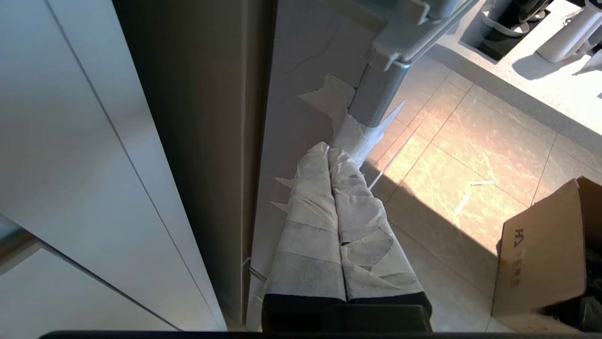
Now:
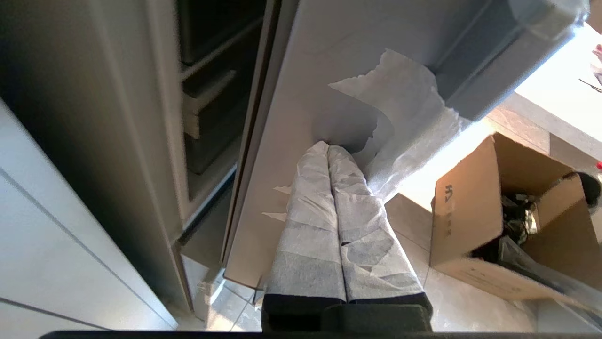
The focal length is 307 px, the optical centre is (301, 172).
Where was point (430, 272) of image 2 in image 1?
[491, 323]
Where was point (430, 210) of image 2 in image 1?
[495, 253]
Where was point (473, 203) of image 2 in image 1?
[549, 253]
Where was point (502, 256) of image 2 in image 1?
[584, 320]
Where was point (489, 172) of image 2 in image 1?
[571, 221]
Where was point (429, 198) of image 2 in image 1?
[494, 240]
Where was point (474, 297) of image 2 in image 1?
out of view
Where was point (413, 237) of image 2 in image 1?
[474, 281]
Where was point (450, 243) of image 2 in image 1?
[518, 293]
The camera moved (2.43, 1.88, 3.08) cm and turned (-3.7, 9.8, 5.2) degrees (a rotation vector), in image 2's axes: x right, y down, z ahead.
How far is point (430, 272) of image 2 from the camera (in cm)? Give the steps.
In image 1: (491, 323)
Lens distortion: small
With the camera's turn undone = (491, 323) rotated by (3.7, -9.8, -5.2) degrees = (431, 274)
Parallax in y = 274 - 272 = 2 px, too small to triangulate
Estimated depth ≈ 123.7 cm
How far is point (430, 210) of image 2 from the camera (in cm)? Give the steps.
In image 1: (495, 253)
Lens distortion: small
With the camera's turn undone = (495, 253) rotated by (3.7, -9.8, -5.2) degrees = (431, 212)
Parallax in y = 212 - 210 = 2 px, too small to triangulate
Estimated depth ≈ 141.3 cm
